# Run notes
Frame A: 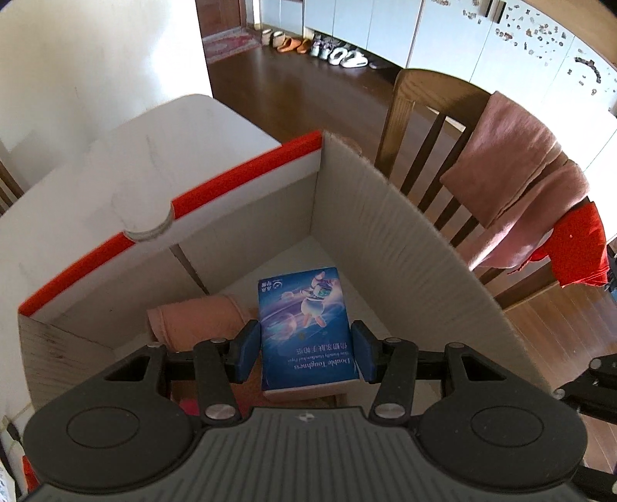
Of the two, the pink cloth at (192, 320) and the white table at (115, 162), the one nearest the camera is the pink cloth.
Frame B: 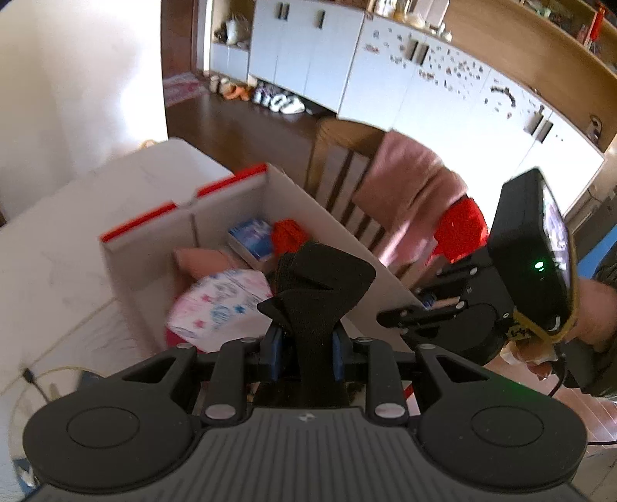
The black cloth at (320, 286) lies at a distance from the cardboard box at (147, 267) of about 24.1 cm.
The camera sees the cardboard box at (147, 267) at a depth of 29.5 cm.
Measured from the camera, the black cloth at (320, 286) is 14.5 cm away.
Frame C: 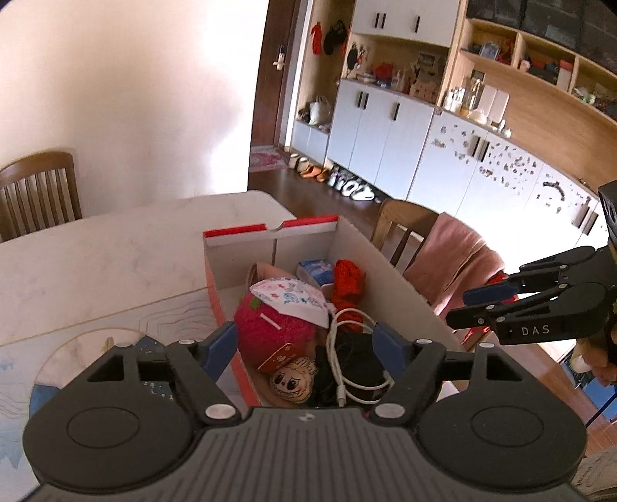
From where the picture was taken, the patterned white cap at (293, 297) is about 30.3 cm away.
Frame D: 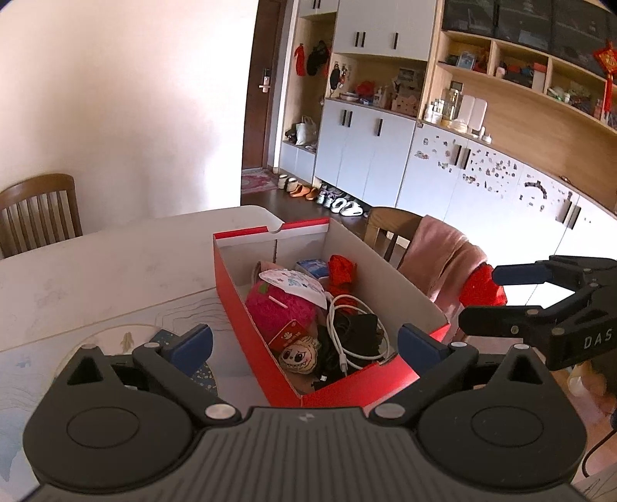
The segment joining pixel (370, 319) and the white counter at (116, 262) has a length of 47.3 cm.
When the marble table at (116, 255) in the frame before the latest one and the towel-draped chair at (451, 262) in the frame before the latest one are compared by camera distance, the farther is the towel-draped chair.
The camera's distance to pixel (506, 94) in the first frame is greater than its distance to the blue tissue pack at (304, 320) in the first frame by 92.0 cm.
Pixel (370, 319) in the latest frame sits 37.8 cm from the camera.
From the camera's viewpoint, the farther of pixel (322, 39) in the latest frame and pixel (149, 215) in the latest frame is pixel (322, 39) in the latest frame.
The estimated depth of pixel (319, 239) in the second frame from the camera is 31.4 cm.
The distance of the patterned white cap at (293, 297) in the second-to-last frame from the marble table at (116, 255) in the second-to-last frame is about 35.6 cm.
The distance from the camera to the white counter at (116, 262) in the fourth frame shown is 47.7 cm.
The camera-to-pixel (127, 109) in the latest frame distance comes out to 92.1 cm.
